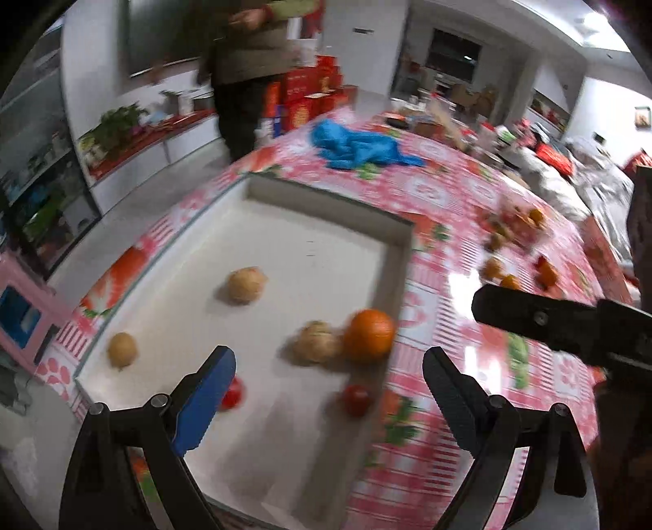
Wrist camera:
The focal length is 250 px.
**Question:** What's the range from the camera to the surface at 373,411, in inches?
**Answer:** It's roughly 6.0in from the lens.

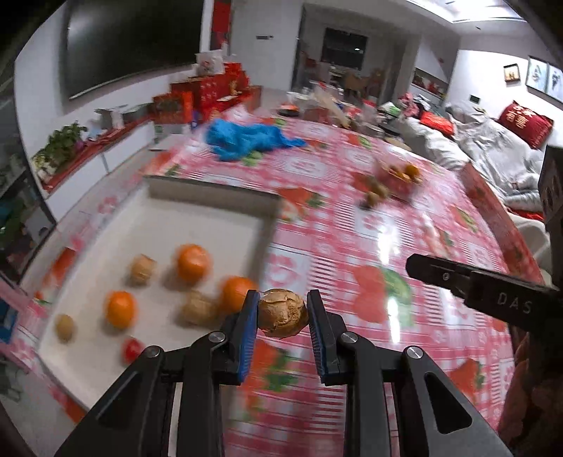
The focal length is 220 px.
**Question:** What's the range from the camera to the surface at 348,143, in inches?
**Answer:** It's roughly 21.1in from the lens.

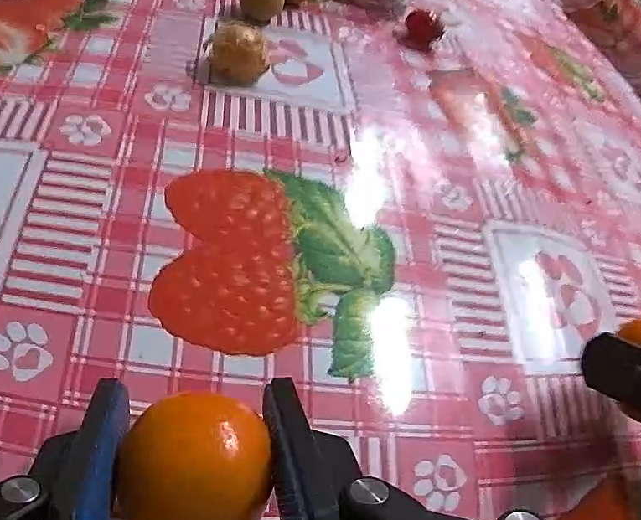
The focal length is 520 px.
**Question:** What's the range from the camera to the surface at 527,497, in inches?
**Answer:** It's roughly 6.1in from the lens.

